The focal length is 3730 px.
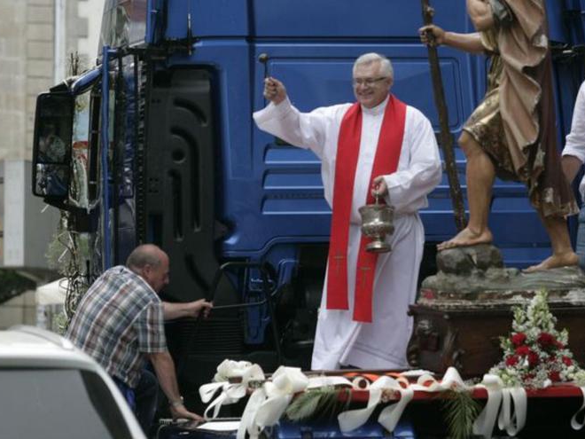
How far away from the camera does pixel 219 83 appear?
65.8ft

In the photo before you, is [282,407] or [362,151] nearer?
[282,407]

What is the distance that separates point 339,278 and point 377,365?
460 mm

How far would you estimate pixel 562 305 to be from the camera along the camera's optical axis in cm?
1521

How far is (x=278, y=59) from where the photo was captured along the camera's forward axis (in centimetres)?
2014

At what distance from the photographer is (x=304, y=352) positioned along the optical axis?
19.9 meters

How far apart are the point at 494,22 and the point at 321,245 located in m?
4.00

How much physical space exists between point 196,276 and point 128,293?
196 cm

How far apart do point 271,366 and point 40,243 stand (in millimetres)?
37488

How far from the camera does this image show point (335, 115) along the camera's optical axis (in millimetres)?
18266

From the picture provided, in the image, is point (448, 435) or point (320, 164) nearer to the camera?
point (448, 435)

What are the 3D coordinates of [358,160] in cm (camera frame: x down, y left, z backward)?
(-28, -32, -1791)

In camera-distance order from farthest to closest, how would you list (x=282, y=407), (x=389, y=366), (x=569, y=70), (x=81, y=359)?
(x=569, y=70) → (x=389, y=366) → (x=282, y=407) → (x=81, y=359)

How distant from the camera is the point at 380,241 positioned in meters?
16.7

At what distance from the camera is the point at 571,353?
14898 millimetres

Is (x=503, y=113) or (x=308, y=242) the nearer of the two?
(x=503, y=113)

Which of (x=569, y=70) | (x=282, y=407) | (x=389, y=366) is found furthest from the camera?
(x=569, y=70)

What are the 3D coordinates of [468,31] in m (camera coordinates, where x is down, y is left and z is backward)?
(-1.03, -0.97, -20.50)

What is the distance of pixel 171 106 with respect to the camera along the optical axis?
786 inches

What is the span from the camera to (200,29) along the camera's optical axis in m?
20.0

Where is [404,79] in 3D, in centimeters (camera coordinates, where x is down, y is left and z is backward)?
(-76, -61, -2031)

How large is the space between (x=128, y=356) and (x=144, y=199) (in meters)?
2.03

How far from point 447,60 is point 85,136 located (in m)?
4.53
